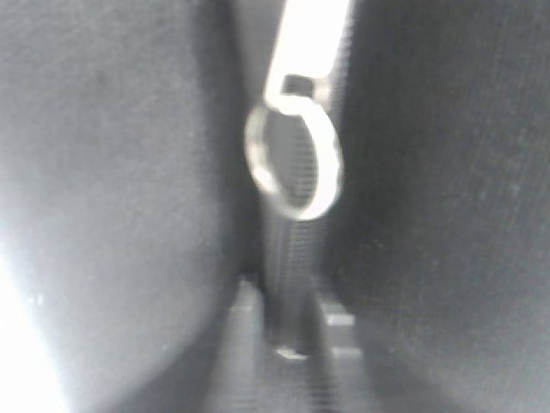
> Does the gap between the lens and point (120, 391) exceed 90 mm? True or false?
False
> How far is point (198, 278) from me, looking through this camera? Give it in millimetres. Just the number.
109
> How far off is point (198, 278) from point (120, 391)? Give it in millimetres. Just the number.
45
